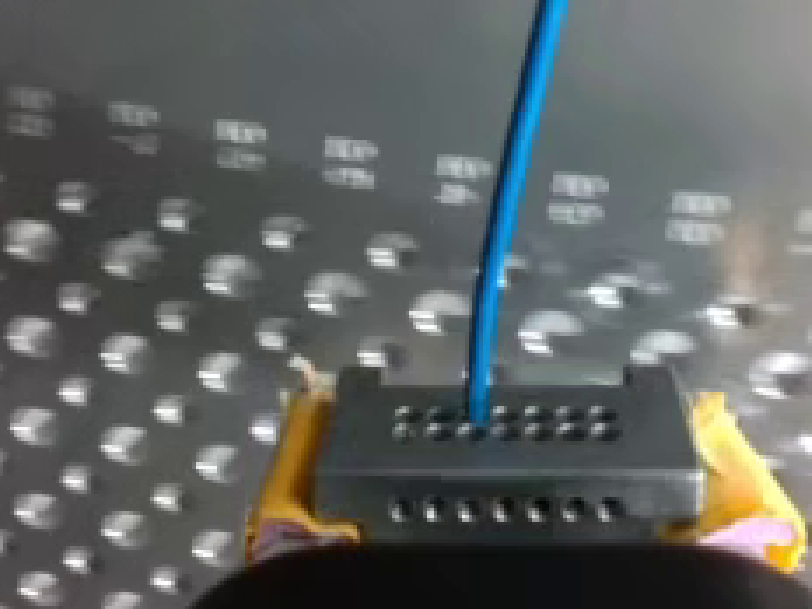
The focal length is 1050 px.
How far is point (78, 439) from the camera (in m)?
0.213
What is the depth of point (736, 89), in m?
0.163
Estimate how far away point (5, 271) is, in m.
0.202
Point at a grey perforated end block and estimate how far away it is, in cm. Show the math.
Pixel: (579, 467)
Edges: (323, 458), (694, 453)
Size in the image = sqrt((694 - 323)^2 + (458 - 453)^2) = 371 px
Real size ≈ 3.9 cm
Depth = focal length * real size / size in the image = 1050 * 3.9 / 371 = 11.0 cm
